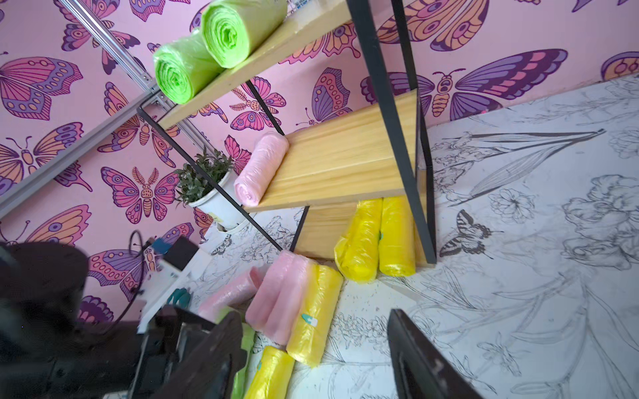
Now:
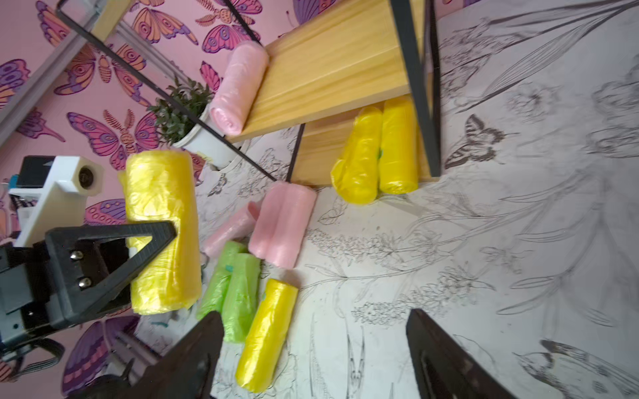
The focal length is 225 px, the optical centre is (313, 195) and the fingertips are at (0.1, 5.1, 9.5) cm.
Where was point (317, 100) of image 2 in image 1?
[327, 188]
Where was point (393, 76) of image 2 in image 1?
[390, 180]
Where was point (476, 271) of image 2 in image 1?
[476, 369]
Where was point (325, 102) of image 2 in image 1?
[334, 191]
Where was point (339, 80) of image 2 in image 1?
[347, 174]
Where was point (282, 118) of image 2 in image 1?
[296, 198]
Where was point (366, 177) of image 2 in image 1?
[367, 257]
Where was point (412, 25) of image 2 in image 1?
[405, 143]
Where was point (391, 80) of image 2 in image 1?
[388, 182]
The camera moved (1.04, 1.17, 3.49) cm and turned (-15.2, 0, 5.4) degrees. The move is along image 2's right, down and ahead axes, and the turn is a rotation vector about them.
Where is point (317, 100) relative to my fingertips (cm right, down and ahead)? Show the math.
In image 1: (327, 188)
Lens distortion: small, but non-square pixels can throw off triangulation
Estimated depth ~ 26.3 cm
Right of the camera ~ 0.4 cm
Down from the camera ~ -10.4 cm
Offset = (right, down, depth) - fingertips = (0.4, -10.4, 26.3) - (0.1, 5.1, 9.5) = (0.3, -15.5, 16.8) cm
Would closing now pinch that exact spot? no
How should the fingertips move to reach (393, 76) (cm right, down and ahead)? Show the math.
In image 1: (390, 180)
Lens distortion: small, but non-square pixels can throw off triangulation
Estimated depth ~ 21.2 cm
Right of the camera ~ 7.5 cm
Down from the camera ~ -10.5 cm
Offset = (right, down, depth) - fingertips = (7.5, -10.5, 21.2) - (0.1, 5.1, 9.5) = (7.4, -15.6, 11.7) cm
Would closing now pinch that exact spot? no
